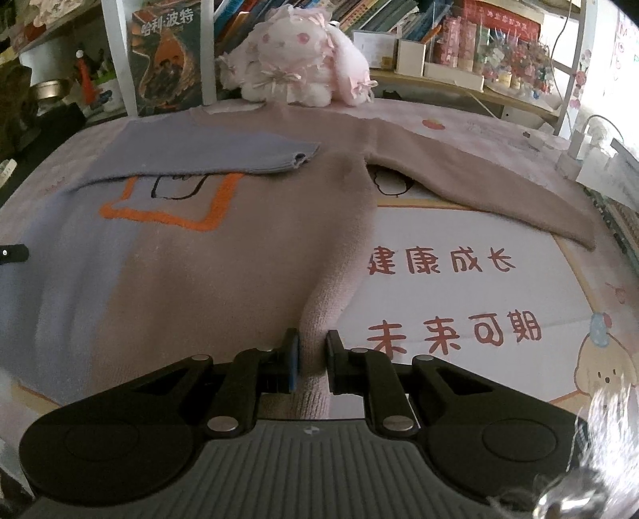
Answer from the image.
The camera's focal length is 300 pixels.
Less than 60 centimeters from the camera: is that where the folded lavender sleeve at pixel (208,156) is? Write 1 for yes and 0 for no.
1

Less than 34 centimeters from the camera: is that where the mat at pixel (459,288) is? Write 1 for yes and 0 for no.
1

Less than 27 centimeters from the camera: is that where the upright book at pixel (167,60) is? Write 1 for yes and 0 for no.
0

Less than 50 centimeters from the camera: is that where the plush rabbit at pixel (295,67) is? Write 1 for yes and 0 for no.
1

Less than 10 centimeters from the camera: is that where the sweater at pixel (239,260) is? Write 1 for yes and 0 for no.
0

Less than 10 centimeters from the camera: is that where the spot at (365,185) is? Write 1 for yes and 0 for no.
0

